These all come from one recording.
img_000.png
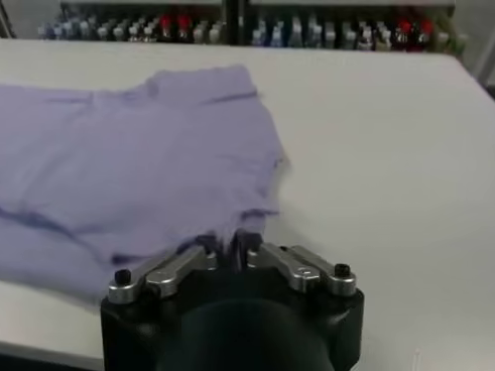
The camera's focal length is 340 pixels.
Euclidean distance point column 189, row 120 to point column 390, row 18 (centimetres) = 138.9
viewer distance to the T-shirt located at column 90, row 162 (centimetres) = 38.6
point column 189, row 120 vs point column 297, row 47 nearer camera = point column 189, row 120
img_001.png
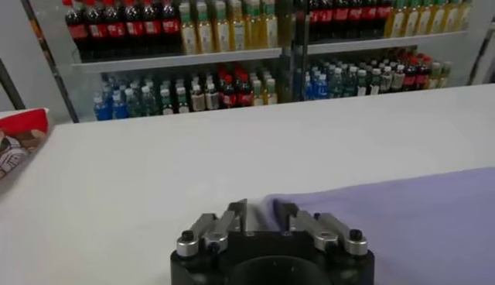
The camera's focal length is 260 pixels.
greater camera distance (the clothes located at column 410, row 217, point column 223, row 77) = point column 223, row 77
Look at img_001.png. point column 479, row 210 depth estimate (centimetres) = 23.7
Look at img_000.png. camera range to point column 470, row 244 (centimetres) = 30.3
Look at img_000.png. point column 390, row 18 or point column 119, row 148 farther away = point column 390, row 18
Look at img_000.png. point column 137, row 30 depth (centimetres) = 146.0
